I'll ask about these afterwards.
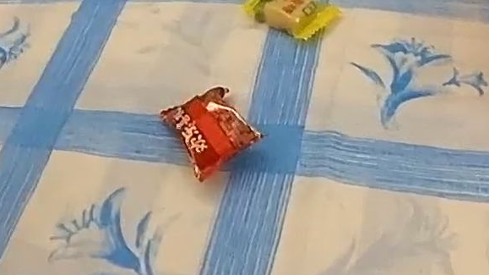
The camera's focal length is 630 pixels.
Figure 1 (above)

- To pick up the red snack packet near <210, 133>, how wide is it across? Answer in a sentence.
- The red snack packet near <210, 133> is roughly 2.8 cm across.
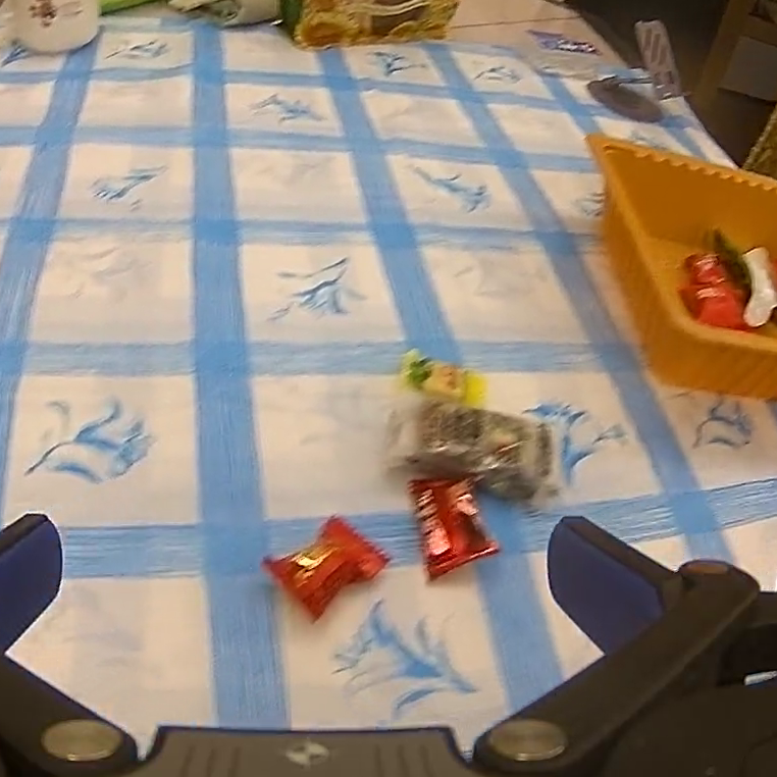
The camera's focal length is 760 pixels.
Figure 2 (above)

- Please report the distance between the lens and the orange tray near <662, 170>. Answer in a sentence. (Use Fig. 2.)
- The scene depth at the orange tray near <662, 170> is 51.4 cm.
